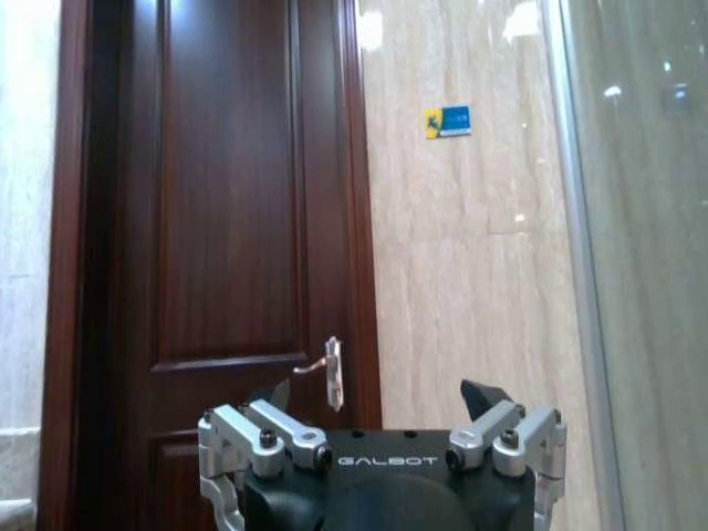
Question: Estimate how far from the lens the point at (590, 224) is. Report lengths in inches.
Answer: 35.5in

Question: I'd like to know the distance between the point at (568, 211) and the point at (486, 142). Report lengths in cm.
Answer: 25.1cm

